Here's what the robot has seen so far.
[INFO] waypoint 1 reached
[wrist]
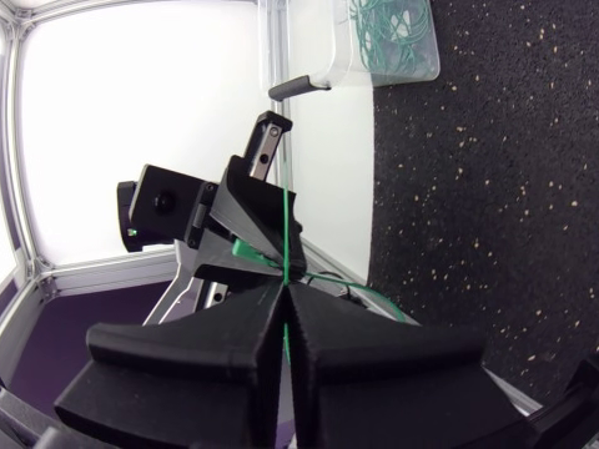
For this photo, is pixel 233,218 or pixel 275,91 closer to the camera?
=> pixel 233,218
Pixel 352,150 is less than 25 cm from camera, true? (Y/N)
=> N.
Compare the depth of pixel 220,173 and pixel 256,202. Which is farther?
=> pixel 220,173
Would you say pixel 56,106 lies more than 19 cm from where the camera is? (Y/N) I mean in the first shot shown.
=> Y.
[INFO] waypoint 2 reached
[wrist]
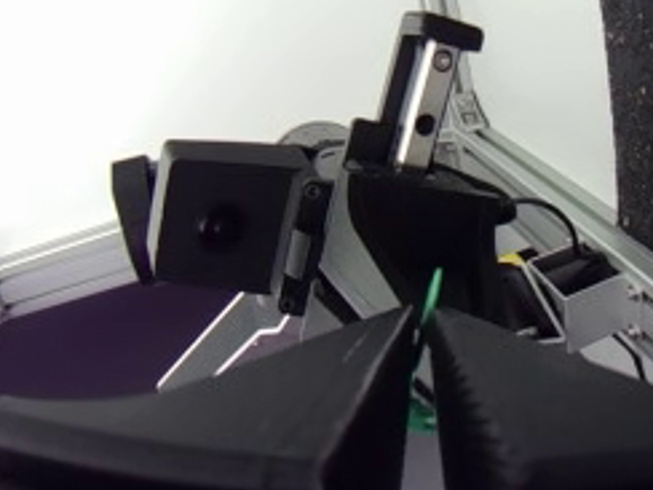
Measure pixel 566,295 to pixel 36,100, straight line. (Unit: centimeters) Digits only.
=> 66.8
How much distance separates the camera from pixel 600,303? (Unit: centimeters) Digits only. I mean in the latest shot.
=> 44.1
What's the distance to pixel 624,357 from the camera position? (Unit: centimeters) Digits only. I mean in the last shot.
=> 56.5
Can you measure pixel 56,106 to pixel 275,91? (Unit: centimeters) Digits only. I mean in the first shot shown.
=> 61.7
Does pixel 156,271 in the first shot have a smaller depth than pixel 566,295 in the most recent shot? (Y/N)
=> N.
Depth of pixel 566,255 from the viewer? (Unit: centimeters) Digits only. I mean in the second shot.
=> 47.5
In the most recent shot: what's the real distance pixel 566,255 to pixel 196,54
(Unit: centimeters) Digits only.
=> 50.7
